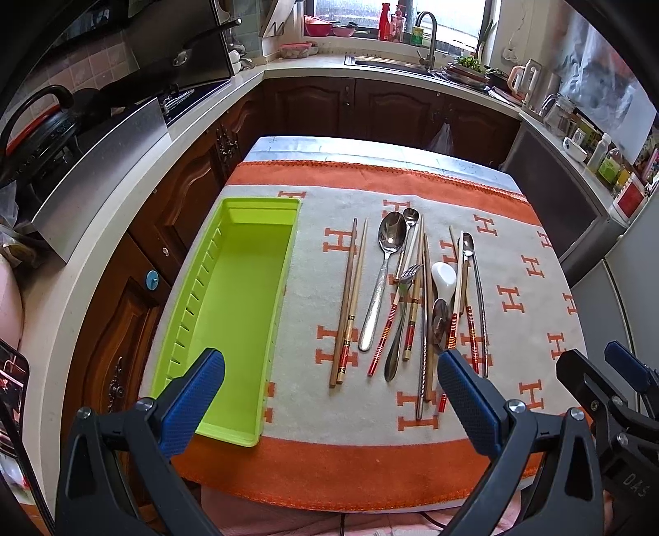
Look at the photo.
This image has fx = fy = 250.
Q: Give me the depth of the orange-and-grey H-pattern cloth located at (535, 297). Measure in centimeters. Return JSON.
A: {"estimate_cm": 30.9}
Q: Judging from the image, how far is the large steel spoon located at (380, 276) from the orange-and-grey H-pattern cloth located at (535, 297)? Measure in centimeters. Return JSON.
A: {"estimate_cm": 27.3}
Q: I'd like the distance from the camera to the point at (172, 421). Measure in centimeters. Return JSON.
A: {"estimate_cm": 6.2}
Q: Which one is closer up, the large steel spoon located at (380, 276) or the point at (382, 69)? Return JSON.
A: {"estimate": "large steel spoon located at (380, 276)"}
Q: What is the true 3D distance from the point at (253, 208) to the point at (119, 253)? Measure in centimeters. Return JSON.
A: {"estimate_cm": 23.2}
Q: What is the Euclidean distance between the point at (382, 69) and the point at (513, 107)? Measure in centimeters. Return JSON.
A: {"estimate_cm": 61.5}
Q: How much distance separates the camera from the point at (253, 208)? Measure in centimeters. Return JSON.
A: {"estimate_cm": 34.4}
